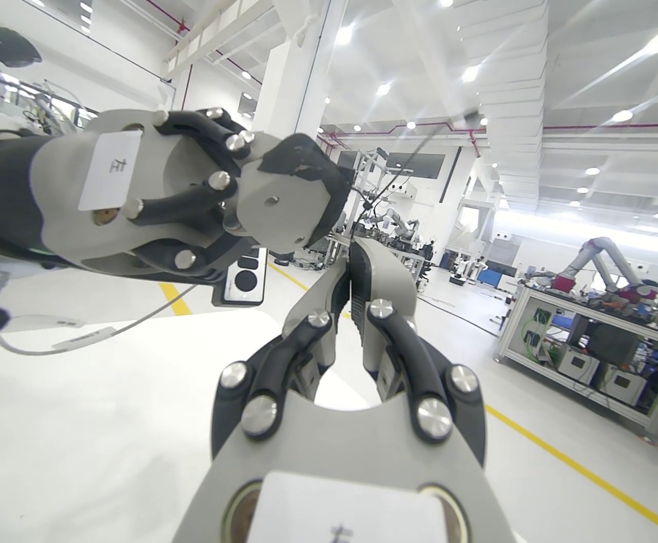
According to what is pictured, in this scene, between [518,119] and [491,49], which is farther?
[518,119]

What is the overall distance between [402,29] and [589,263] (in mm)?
5021

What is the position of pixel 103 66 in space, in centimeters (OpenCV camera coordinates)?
(-568.7, -434.0, 525.7)

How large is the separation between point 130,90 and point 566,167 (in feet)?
35.940

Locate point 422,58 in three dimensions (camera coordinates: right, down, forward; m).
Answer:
(1.460, -3.893, 4.553)

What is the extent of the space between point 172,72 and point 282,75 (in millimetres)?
4038

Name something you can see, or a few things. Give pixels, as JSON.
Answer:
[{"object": "black zip tie", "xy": [411, 154]}]

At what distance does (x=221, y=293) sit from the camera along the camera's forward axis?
0.186 meters

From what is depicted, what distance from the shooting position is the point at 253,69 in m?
6.359

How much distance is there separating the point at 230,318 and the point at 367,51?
6462 mm

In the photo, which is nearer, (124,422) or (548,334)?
(124,422)

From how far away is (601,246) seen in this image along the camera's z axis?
2.530m

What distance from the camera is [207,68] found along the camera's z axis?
6.436 m

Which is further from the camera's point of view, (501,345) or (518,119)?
(518,119)

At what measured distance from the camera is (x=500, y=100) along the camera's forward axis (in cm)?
452.7

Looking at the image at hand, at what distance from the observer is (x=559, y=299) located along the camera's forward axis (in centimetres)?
247.6

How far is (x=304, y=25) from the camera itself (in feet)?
14.140

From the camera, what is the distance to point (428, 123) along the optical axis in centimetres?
633.9
